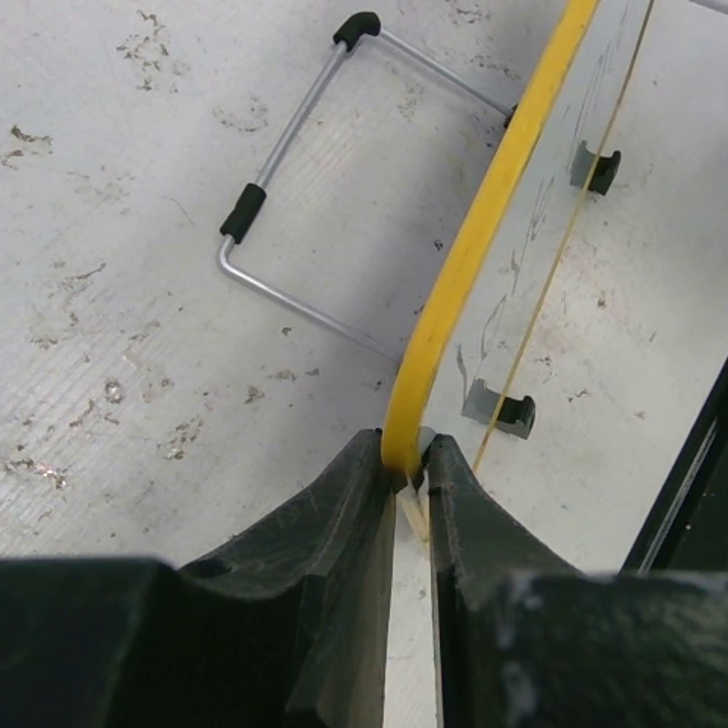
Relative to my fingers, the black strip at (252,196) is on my left.
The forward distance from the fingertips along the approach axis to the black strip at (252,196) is 16.6 centimetres.
